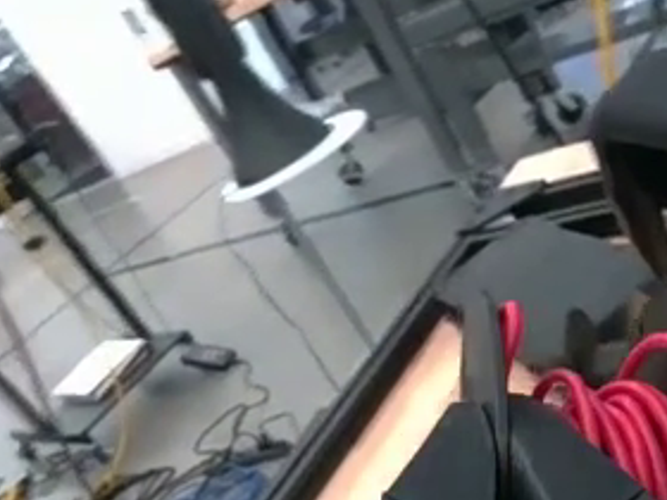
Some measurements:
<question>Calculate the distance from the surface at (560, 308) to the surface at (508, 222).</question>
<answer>18.8 cm</answer>
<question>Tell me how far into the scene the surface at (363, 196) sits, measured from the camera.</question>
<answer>352.9 cm</answer>
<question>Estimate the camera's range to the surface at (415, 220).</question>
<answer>296.6 cm</answer>
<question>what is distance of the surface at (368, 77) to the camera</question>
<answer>365.1 cm</answer>
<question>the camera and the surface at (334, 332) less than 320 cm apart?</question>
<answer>yes</answer>
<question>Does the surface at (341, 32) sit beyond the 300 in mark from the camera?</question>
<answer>no</answer>
